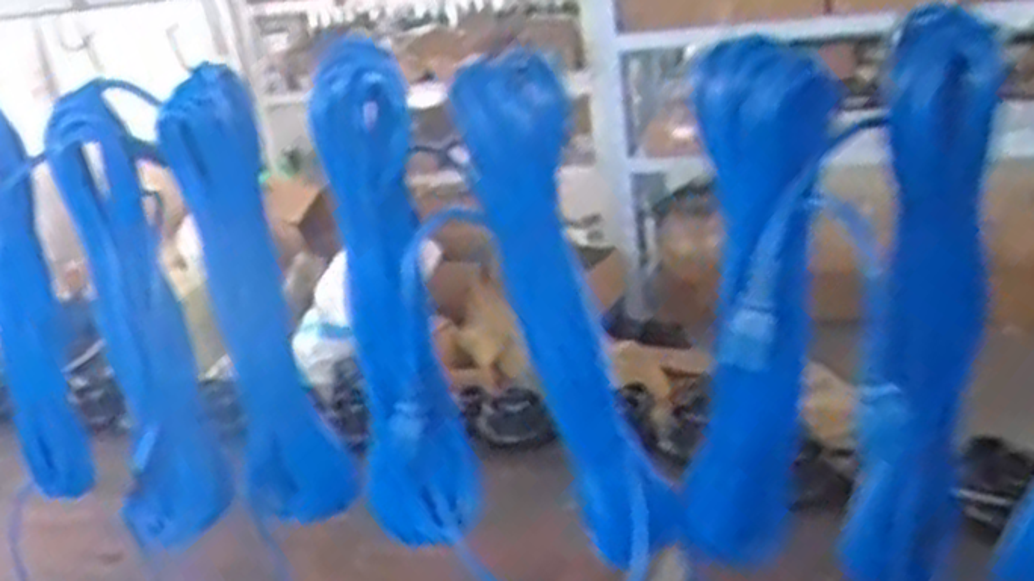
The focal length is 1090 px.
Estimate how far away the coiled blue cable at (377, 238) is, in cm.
74.8
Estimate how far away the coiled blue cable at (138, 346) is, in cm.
84.9
